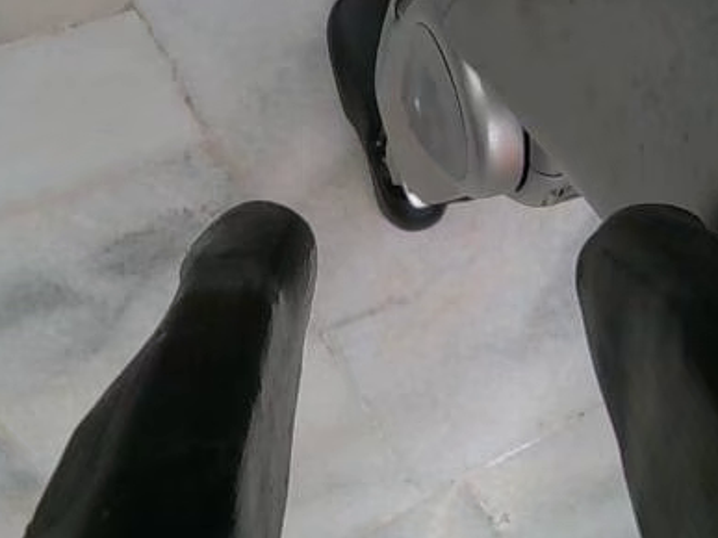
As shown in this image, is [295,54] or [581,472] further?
[581,472]

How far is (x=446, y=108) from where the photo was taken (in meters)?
0.24

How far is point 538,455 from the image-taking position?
65.6 centimetres

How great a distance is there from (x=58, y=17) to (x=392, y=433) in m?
0.42

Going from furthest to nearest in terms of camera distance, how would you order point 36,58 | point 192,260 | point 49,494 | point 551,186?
1. point 36,58
2. point 551,186
3. point 192,260
4. point 49,494

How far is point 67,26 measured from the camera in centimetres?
52.3

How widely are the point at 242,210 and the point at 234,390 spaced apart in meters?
0.04

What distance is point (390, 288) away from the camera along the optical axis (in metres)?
0.60

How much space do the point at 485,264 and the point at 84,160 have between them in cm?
31.9

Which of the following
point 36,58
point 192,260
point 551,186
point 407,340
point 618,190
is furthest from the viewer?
point 407,340

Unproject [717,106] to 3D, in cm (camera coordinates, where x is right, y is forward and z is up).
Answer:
(4.9, 9.7, 2.2)

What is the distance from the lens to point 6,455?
2.026 ft

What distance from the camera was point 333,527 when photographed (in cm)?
66.0

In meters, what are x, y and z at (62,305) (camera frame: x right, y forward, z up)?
(-0.229, 0.585, -0.028)

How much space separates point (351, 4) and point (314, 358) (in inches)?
11.07

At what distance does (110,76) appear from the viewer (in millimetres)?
536

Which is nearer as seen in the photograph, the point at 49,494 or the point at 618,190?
the point at 49,494

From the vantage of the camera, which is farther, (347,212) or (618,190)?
(347,212)

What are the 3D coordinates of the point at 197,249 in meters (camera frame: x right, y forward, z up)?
(-0.019, 0.089, 0.002)

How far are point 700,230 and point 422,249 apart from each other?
501 mm

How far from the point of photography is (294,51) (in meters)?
0.54

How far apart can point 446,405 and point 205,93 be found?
1.057 feet

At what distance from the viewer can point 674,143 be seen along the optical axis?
0.11 m
